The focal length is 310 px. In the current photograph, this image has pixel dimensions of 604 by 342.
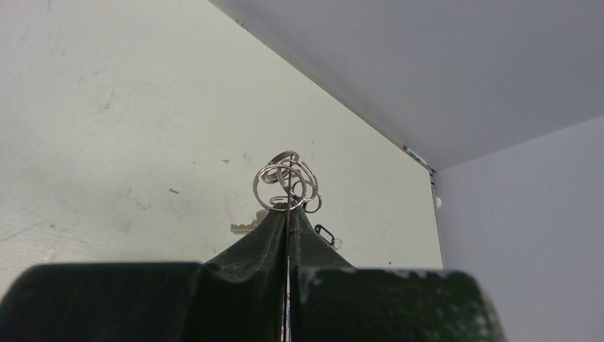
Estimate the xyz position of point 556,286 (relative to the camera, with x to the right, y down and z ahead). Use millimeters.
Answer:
(570, 247, 676)

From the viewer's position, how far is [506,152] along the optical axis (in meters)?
0.871

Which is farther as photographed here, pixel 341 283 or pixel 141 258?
pixel 141 258

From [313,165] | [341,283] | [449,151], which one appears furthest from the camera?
[449,151]

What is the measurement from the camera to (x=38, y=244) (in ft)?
0.909

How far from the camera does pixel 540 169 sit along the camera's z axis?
792 millimetres

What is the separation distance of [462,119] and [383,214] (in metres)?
0.346

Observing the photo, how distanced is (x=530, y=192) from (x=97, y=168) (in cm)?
93.5

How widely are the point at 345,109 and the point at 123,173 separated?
0.512 m

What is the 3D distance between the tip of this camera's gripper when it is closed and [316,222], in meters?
0.392

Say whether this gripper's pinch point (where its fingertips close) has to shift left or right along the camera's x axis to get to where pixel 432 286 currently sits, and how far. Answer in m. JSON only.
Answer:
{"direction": "right", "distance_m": 0.019}

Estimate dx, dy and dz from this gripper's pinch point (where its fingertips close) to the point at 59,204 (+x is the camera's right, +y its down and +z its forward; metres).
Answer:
(-0.230, 0.012, 0.148)

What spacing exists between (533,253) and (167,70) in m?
0.872

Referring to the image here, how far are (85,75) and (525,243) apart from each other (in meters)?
0.941

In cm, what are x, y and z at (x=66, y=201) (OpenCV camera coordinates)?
(-23.1, 2.7, 30.2)

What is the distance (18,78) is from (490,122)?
3.023ft

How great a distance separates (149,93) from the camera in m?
0.403

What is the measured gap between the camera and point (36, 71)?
322mm

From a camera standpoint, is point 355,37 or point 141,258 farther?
point 355,37

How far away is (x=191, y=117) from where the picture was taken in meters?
0.435

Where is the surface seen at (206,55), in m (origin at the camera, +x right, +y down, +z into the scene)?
(-0.150, -0.192, 0.493)

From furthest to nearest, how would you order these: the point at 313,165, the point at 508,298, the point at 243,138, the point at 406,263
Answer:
the point at 508,298, the point at 406,263, the point at 313,165, the point at 243,138

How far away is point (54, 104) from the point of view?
323 millimetres

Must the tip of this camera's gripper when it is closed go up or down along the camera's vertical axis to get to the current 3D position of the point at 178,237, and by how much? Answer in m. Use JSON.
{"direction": "down", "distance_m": 0.058}

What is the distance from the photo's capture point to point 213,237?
1.296 feet

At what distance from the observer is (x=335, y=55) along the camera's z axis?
667 mm

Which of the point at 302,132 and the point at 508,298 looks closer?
the point at 302,132
